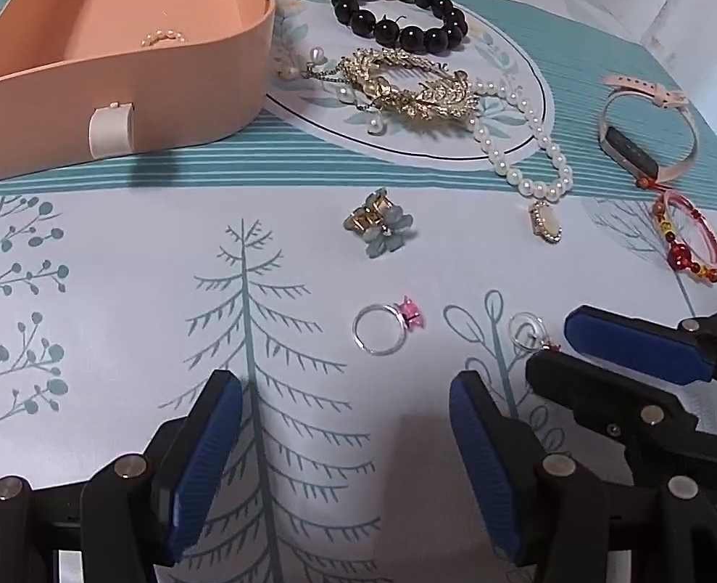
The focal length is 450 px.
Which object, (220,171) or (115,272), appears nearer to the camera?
(115,272)

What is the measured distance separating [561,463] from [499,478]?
0.013 m

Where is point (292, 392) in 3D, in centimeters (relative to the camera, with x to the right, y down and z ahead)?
(-2.0, 3.1, 13.3)

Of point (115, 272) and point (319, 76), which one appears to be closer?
point (115, 272)

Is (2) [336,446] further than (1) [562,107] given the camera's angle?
No

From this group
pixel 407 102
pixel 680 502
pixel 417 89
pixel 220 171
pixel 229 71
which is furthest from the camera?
pixel 417 89

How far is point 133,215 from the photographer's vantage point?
14.8cm

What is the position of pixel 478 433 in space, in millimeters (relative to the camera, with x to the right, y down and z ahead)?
(27, 32, 95)

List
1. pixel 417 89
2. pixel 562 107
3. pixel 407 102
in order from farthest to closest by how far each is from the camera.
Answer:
pixel 562 107, pixel 417 89, pixel 407 102

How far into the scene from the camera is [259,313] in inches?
5.62

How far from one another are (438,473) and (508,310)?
67 millimetres

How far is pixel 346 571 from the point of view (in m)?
0.111

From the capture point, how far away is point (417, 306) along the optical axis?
0.512ft

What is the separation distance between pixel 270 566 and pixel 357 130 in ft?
0.570

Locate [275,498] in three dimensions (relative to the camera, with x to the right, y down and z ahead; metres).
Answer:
(-0.024, 0.060, 0.118)

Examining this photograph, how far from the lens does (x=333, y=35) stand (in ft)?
0.747

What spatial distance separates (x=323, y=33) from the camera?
22.7 cm

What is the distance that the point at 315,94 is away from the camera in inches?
7.79

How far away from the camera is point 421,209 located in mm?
177

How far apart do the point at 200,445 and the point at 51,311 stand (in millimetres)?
83

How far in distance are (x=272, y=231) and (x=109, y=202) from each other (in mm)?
65

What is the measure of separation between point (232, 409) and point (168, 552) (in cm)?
5.0

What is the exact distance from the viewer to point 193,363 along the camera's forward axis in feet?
0.427
